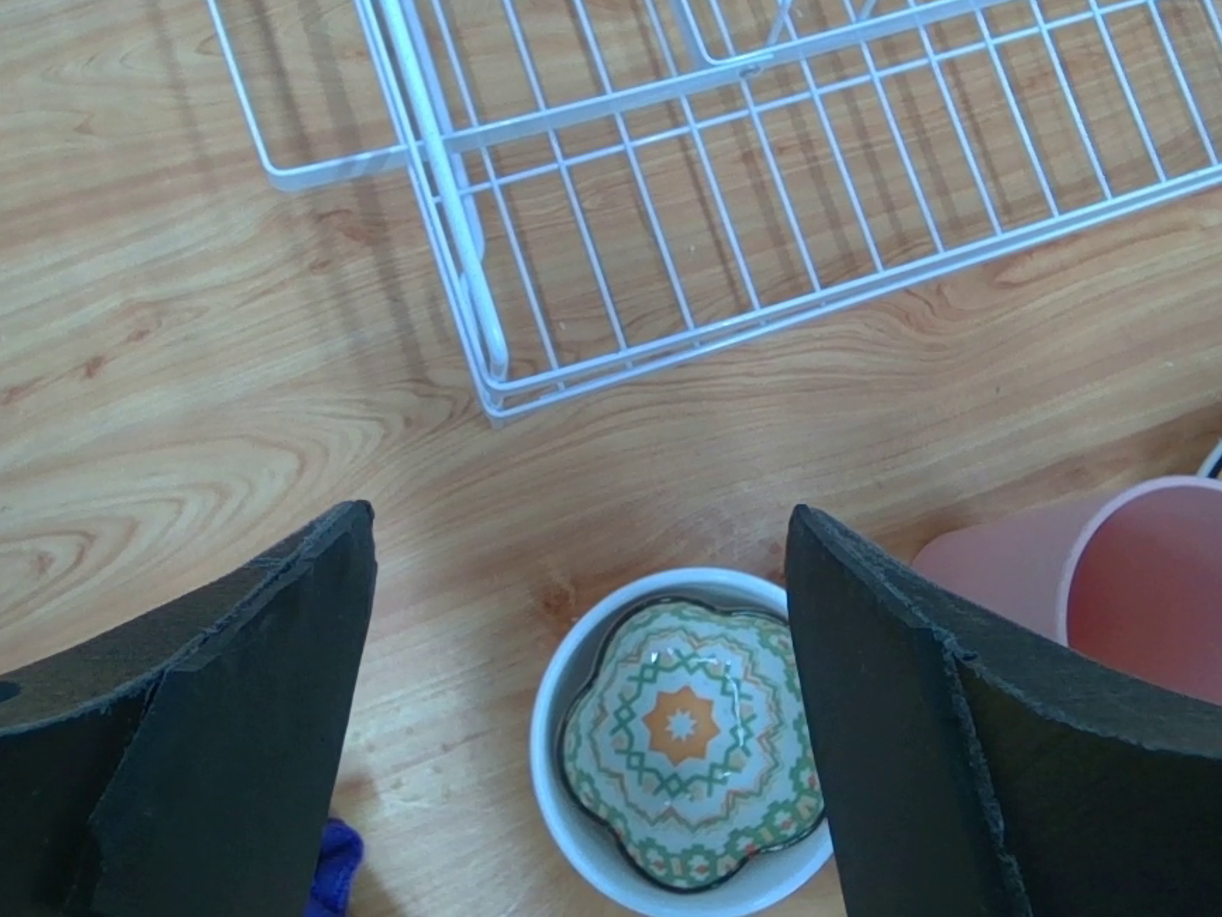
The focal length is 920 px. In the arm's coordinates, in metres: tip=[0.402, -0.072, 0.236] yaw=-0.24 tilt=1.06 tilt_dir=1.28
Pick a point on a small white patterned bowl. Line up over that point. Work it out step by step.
Small white patterned bowl: at (731, 848)
Going straight down, the gripper lands at: (536, 566)
Gap right in the image ≈ 0.070 m
Gap up in the image ≈ -0.100 m
Image right, in the arm's axes = (cos(yaw), sin(yaw)) = (cos(-0.24), sin(-0.24)) = (0.971, -0.238)
Image up, in the arm's axes = (-sin(yaw), cos(yaw)) = (0.238, 0.971)
Move = gap right × image right + gap up × image up = 0.070 × (0.971, -0.238) + (-0.100) × (0.238, 0.971) = (0.044, -0.114) m
Target = tip + move = (0.402, -0.072) + (0.044, -0.114) = (0.446, -0.186) m
Distance to move = √(0.044² + (-0.114)²) = 0.122 m
Lined up already (within 0.02 m)? 0.122 ≥ 0.02, so no
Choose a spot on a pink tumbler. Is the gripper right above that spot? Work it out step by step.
Pink tumbler: at (1163, 576)
Going straight down, the gripper lands at: (536, 566)
Gap right in the image ≈ 0.206 m
Gap up in the image ≈ -0.004 m
Image right, in the arm's axes = (cos(yaw), sin(yaw)) = (cos(-0.24), sin(-0.24)) = (0.971, -0.238)
Image up, in the arm's axes = (-sin(yaw), cos(yaw)) = (0.238, 0.971)
Move = gap right × image right + gap up × image up = 0.206 × (0.971, -0.238) + (-0.004) × (0.238, 0.971) = (0.199, -0.053) m
Target = tip + move = (0.402, -0.072) + (0.199, -0.053) = (0.601, -0.125) m
Distance to move = √(0.199² + (-0.053)²) = 0.206 m
Lined up (within 0.02 m)? 0.206 ≥ 0.02, so no
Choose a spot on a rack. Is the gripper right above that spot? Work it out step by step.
Rack: at (756, 109)
Going straight down, the gripper lands at: (536, 566)
Gap right in the image ≈ 0.092 m
Gap up in the image ≈ 0.196 m
Image right, in the arm's axes = (cos(yaw), sin(yaw)) = (cos(-0.24), sin(-0.24)) = (0.971, -0.238)
Image up, in the arm's axes = (-sin(yaw), cos(yaw)) = (0.238, 0.971)
Move = gap right × image right + gap up × image up = 0.092 × (0.971, -0.238) + 0.196 × (0.238, 0.971) = (0.136, 0.168) m
Target = tip + move = (0.402, -0.072) + (0.136, 0.168) = (0.538, 0.096) m
Distance to move = √(0.136² + 0.168²) = 0.216 m
Lined up (within 0.02 m)? 0.216 ≥ 0.02, so no
